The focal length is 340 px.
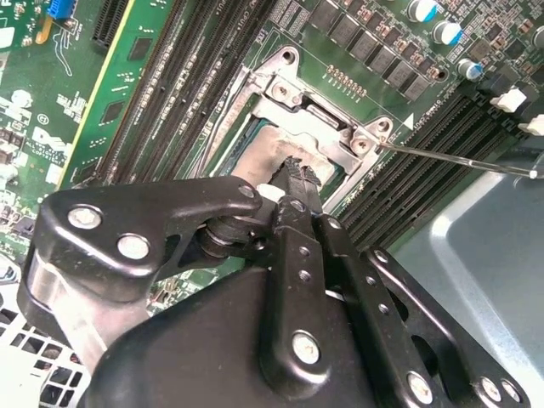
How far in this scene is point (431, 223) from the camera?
19.2 centimetres

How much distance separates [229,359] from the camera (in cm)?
6.0

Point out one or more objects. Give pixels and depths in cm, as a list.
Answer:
- thin locking lever [459, 160]: 11.9 cm

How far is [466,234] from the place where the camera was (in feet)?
0.575

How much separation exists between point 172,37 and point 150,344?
0.127m

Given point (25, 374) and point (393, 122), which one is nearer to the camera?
point (393, 122)

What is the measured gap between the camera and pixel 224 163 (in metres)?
0.170

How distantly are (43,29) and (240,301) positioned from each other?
134 mm

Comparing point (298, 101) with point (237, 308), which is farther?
point (298, 101)

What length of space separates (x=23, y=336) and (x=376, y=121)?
0.272m

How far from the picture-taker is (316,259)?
9.1 cm

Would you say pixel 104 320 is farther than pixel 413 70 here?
No

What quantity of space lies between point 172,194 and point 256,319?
4.1 centimetres

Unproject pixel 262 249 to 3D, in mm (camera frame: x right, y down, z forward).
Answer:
(-3, 15, 111)

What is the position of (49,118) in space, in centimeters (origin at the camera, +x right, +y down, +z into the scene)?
(-10.6, -4.0, 16.0)

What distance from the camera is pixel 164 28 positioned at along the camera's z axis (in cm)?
13.7

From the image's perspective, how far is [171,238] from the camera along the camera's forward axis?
0.091m

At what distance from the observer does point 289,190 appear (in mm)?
134
